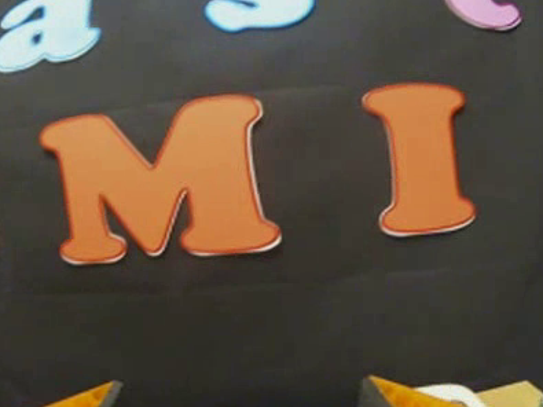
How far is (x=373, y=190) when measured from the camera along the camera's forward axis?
82.3cm

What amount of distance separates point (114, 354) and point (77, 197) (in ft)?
1.245

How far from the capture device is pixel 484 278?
829mm

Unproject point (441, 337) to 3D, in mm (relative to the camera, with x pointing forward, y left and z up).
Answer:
(832, -350, -305)

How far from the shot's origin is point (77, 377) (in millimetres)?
851

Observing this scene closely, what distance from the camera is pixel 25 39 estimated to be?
32.34 inches

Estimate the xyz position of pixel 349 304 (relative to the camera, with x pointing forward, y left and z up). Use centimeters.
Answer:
(83.2, -15.2, -21.9)

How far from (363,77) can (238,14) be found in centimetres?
28.0

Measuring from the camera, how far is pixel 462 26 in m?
0.805

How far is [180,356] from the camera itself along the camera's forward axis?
84.2 centimetres

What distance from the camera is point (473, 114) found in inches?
32.12

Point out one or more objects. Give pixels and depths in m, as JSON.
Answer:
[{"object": "black cloth wall", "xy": [231, 325], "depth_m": 0.838}]

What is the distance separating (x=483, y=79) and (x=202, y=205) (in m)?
0.631

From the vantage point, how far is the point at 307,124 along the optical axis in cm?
82.0

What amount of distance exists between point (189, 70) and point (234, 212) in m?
0.323
